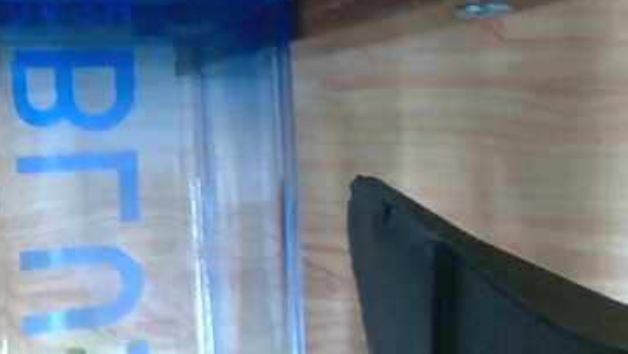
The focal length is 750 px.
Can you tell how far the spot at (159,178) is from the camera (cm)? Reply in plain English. The range from the camera to the spot at (159,178) is 16.1 centimeters.
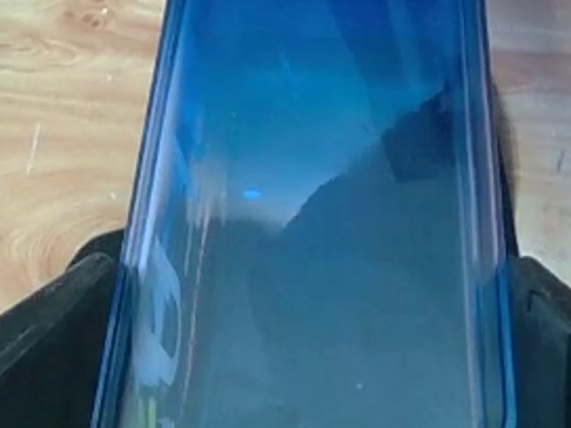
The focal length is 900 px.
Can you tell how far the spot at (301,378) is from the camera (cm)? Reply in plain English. The range from the camera to the spot at (301,378) is 12.8 centimeters.
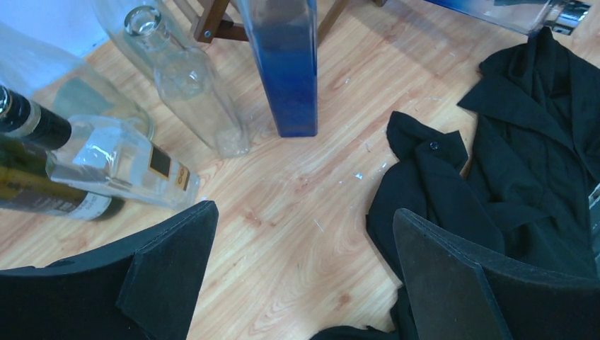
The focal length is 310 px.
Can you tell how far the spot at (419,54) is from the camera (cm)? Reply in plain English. The range from the camera to the spot at (419,54) is 50.4 centimeters.
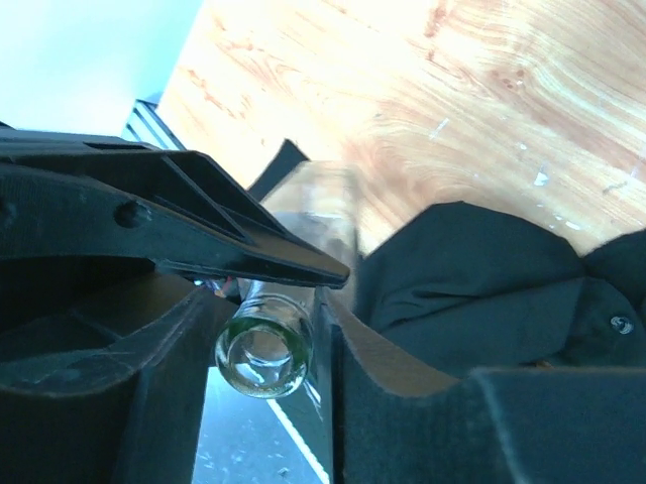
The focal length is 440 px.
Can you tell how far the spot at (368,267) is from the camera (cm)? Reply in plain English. The range from the camera to the spot at (368,267) is 40.3 centimeters.
